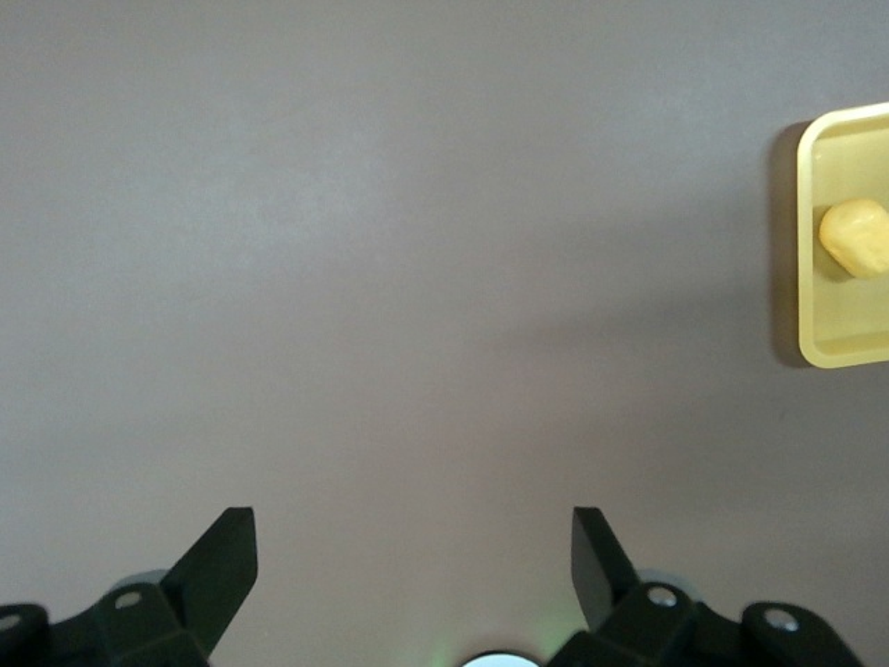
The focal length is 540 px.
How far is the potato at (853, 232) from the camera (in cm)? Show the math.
True size ≈ 7.6 cm
Endpoints: (853, 199), (853, 275)
Apparent size = 275 - 199 = 76 px
Distance = focal length × true size / apparent size = 540 × 7.6 / 76 = 54.0 cm
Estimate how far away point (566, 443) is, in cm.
62.1
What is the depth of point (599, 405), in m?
0.61
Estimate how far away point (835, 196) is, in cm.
55.8
